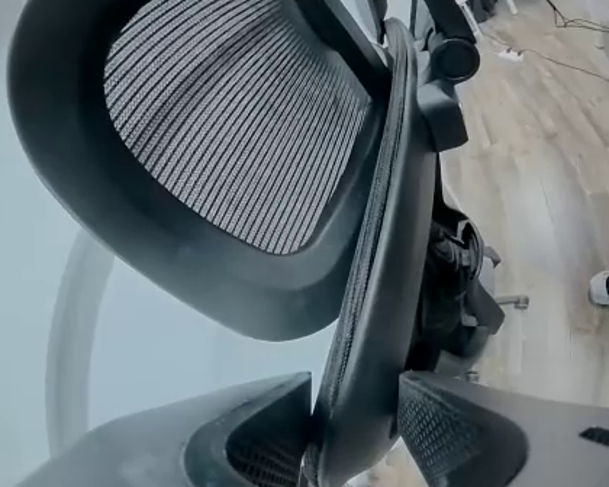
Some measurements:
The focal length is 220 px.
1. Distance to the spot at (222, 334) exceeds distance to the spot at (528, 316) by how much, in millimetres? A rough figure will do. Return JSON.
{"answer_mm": 473}
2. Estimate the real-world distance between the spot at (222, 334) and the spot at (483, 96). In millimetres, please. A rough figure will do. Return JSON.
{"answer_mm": 2204}
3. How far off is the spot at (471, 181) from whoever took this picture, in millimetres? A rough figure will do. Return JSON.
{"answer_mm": 1003}
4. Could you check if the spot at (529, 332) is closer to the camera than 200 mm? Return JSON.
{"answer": false}
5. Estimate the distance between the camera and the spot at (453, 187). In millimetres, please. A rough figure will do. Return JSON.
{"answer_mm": 1098}
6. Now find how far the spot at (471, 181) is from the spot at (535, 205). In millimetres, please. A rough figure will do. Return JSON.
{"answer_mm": 394}
